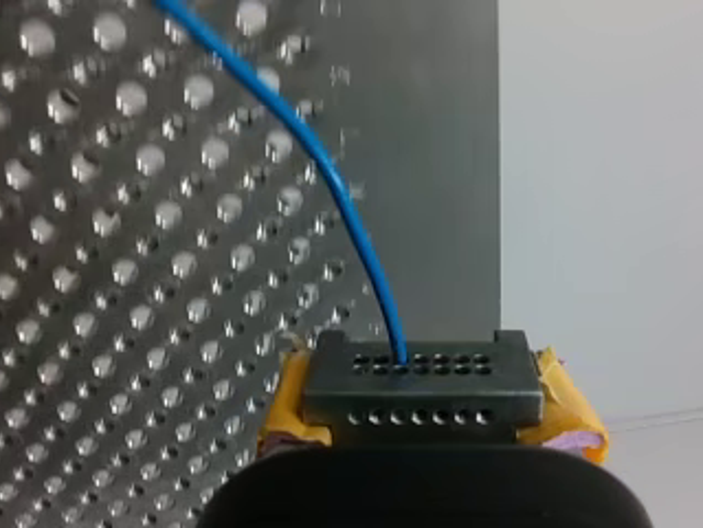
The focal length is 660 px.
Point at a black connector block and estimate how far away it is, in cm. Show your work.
Position in the image: (460, 397)
Edges: (304, 387), (539, 387)
Size in the image = 539 - 304 = 235 px
Real size: about 3.9 cm
Distance from the camera = focal length * real size / size in the image = 660 * 3.9 / 235 = 11.0 cm
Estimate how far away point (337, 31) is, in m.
0.195
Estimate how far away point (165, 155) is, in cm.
20.9
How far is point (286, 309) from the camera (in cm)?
24.6
